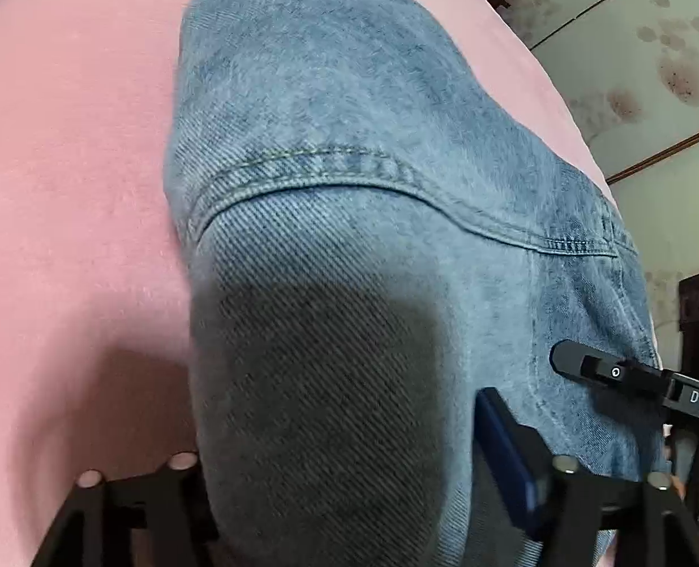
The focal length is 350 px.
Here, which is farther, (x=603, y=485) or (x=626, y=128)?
(x=626, y=128)

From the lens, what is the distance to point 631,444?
15.1cm

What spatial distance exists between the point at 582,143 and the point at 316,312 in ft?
2.039

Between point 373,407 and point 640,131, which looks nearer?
point 373,407

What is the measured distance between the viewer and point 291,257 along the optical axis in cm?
6.3

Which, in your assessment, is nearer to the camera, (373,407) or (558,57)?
(373,407)

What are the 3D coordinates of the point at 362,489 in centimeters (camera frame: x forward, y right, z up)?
(5.5, 0.2, -3.7)

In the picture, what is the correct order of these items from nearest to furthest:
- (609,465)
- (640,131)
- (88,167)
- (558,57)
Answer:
1. (88,167)
2. (609,465)
3. (640,131)
4. (558,57)

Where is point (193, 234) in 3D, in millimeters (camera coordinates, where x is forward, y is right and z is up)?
(70, -34, 11)

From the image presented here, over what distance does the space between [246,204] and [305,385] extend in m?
0.036

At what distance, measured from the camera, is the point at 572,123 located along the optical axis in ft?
1.591

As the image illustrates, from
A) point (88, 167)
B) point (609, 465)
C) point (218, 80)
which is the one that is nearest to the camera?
point (218, 80)

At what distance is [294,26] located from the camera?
80 mm

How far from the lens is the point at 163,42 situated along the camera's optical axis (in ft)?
0.423

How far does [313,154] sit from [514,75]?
490 mm

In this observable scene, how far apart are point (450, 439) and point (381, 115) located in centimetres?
8.1

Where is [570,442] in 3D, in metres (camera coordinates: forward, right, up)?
(0.144, 0.118, -0.084)

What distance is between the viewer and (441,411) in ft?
0.221

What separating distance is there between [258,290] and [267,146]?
0.099ft

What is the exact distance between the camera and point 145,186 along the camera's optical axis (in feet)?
0.355

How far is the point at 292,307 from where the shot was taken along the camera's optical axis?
0.061 m

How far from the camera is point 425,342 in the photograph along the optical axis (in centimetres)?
7.0

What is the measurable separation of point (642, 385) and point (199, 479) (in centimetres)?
19.2
